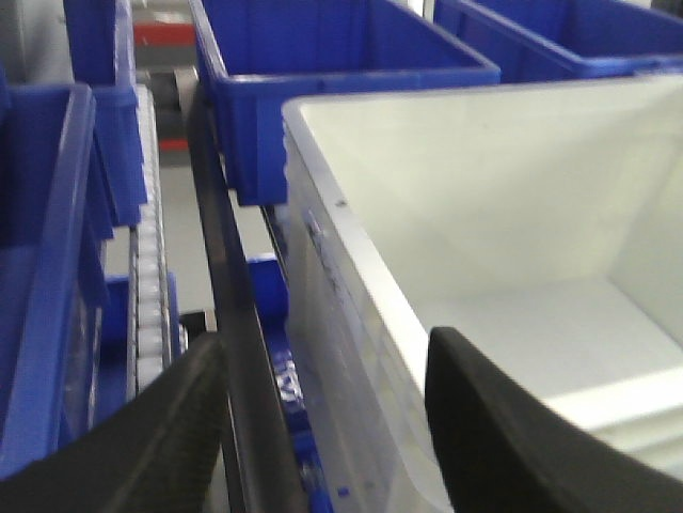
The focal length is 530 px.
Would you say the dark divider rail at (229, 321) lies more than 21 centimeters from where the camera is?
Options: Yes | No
Yes
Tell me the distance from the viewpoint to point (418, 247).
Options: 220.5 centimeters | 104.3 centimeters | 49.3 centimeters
49.3 centimeters
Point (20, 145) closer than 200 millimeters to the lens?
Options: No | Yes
No
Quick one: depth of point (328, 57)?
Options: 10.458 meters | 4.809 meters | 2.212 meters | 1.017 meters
1.017 meters
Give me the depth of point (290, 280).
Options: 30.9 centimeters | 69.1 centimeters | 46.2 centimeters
46.2 centimeters
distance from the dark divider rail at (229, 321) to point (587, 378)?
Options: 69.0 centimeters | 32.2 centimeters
32.2 centimeters
